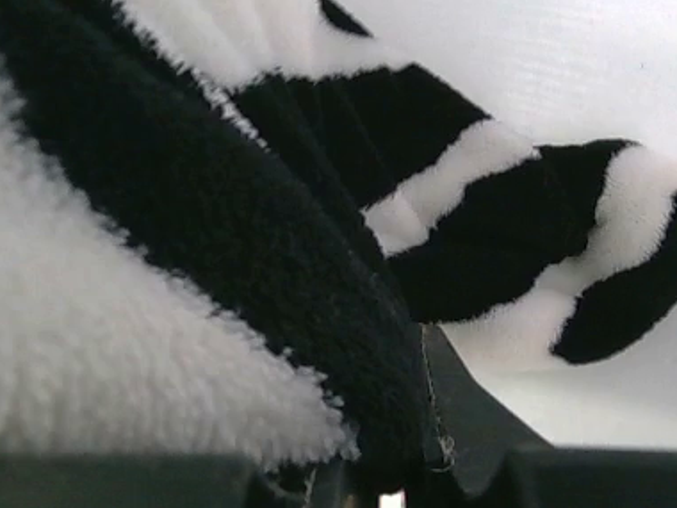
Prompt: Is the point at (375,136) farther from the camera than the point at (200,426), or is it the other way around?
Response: The more distant is the point at (375,136).

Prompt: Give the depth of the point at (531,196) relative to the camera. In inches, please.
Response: About 8.5 inches from the camera.

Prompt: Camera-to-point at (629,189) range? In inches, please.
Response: The depth is 8.3 inches.

